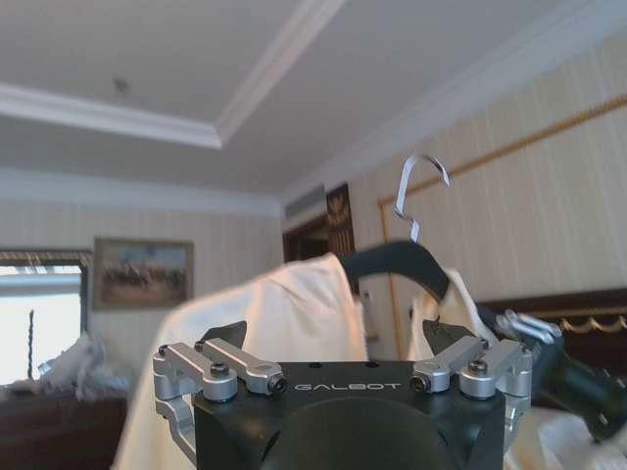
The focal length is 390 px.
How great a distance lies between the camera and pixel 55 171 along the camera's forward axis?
301.6cm

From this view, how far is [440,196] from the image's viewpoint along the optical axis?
2.42 m

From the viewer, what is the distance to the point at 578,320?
1.70 meters

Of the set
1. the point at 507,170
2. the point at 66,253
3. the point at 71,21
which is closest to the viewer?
the point at 71,21

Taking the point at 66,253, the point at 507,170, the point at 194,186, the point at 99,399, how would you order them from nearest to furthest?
1. the point at 507,170
2. the point at 99,399
3. the point at 66,253
4. the point at 194,186

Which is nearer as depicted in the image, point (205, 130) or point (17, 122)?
point (17, 122)

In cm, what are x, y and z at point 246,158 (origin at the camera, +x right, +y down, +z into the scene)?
(-56.0, -66.6, 313.0)

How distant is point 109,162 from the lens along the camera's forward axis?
9.620ft

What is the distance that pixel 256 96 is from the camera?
92.03 inches

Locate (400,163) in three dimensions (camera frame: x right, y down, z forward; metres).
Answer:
(0.600, -0.548, 2.737)

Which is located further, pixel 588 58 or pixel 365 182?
pixel 365 182

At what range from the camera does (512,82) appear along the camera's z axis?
80.49 inches

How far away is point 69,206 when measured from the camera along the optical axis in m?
3.12

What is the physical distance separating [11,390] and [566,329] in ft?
10.45

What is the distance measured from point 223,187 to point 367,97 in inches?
72.63

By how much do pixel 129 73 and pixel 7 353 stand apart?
7.022 feet

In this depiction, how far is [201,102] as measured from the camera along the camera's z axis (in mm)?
2497

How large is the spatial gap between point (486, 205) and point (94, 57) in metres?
2.24

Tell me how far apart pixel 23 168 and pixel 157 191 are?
1.00m

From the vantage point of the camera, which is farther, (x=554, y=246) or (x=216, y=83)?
(x=216, y=83)

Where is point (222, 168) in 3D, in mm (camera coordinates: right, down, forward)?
(-794, -612, 3309)

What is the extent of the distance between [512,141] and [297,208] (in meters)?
2.21

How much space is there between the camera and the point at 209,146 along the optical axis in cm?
285.1
